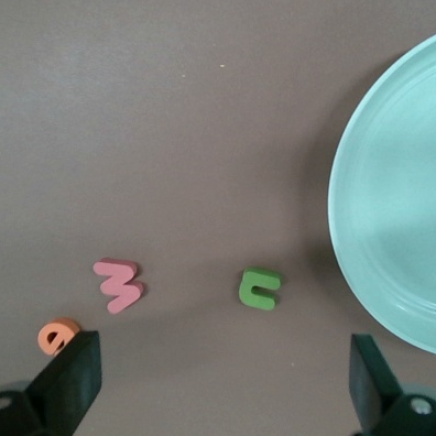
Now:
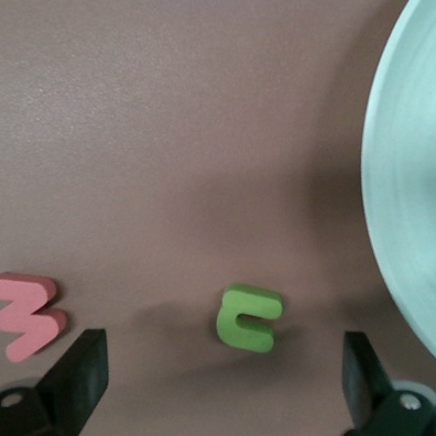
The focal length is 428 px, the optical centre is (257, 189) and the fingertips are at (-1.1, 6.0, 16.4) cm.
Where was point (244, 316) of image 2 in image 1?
[256, 288]
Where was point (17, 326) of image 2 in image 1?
[114, 291]
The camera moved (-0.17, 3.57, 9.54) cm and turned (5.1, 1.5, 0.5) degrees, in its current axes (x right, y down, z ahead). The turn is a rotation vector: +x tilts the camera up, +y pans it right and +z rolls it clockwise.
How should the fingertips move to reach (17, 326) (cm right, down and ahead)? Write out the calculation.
Match in image 1: (114, 291)
Lens distortion: small
Without the rotation = (114, 291) rotated by (-5.1, -1.5, -0.5) degrees = (99, 335)
Disparity in x = 99 - 17 = 82 px
Pixels from centre = 99 - 257 = -158 px
Depth = (focal length × move right - pixels from centre × move ahead) / disparity = (428 × (-0.17) - (-158) × 9.54) / 82 = (-72.76 - (-1507.32)) / 82 = 1434.56 / 82 = 17.5 cm
Right of the camera = (x - centre x) × depth / focal length = (17 - 257) × 17.5 / 428 = -9.8 cm
Down from the camera = (y - centre y) × depth / focal length = (326 - 189) × 17.5 / 428 = 5.6 cm
From the fingertips = (right, down, depth) - fingertips = (-9.8, 5.6, 17.5) - (-1.1, 6.0, 16.4) = (-8.7, -0.4, 1.1) cm
Between the fingers? no
